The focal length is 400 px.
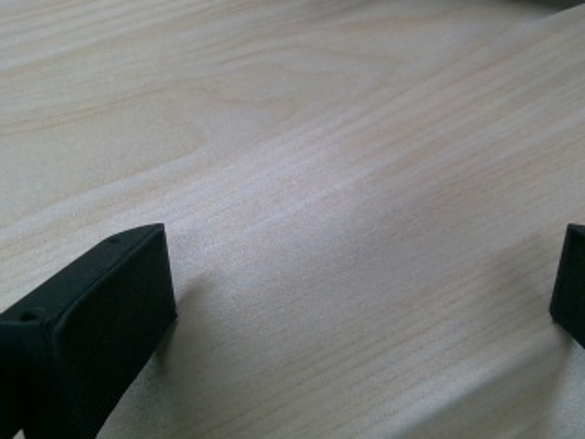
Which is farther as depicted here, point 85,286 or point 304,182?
point 304,182

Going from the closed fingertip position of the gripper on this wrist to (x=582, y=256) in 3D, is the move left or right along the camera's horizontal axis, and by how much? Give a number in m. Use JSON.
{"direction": "right", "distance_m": 0.052}

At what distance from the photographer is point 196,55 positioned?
0.646 feet

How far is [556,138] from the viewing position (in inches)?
6.49

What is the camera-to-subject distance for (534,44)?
0.190 m

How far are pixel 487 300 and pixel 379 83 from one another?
108 millimetres

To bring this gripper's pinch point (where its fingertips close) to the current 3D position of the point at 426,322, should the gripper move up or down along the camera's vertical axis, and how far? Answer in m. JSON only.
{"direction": "down", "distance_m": 0.029}

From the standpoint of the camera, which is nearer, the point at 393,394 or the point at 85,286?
the point at 85,286

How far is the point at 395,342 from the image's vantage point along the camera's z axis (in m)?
0.135

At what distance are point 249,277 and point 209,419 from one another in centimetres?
4.8

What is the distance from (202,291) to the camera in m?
0.144

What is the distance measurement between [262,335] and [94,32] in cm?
17.5

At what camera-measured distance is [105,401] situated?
0.083 m

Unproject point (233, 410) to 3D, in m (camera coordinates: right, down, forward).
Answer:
(-0.019, 0.062, 0.130)

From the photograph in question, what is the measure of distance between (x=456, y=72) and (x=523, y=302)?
0.368 feet

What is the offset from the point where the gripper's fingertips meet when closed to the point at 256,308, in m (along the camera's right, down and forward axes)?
(-0.032, 0.024, 0.032)

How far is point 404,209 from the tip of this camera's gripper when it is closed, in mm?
52

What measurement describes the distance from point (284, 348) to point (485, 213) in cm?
9.4

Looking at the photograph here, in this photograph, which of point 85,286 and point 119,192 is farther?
point 119,192

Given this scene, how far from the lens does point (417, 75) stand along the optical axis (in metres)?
0.184

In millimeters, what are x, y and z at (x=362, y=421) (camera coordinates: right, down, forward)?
(23, 65, 126)

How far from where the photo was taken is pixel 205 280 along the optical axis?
5.81 inches

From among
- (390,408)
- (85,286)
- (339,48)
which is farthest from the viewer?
(339,48)

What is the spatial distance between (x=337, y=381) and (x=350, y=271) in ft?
0.126

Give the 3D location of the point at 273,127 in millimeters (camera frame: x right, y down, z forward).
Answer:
(-8, -40, 176)

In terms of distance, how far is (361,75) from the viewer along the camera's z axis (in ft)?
0.610

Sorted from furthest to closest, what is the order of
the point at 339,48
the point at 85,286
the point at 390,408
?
the point at 339,48 → the point at 390,408 → the point at 85,286
